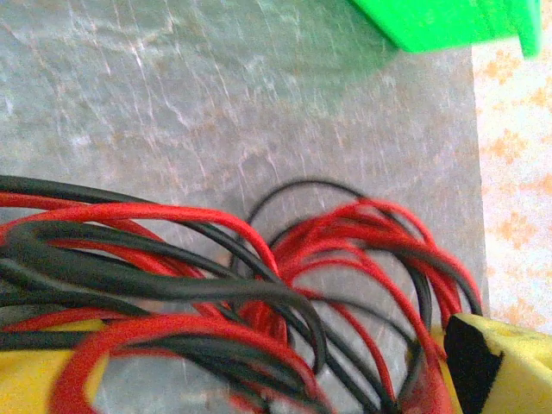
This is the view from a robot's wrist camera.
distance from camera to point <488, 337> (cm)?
Around 7.5 centimeters.

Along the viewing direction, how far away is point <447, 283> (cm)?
Maybe 12.0 centimeters.

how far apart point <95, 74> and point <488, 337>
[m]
About 0.130 meters.

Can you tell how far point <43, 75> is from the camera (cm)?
Point <43, 75> sits about 9.6 centimeters away.

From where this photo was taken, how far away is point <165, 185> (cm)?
Approximately 12.2 centimeters.

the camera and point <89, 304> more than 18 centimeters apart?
no

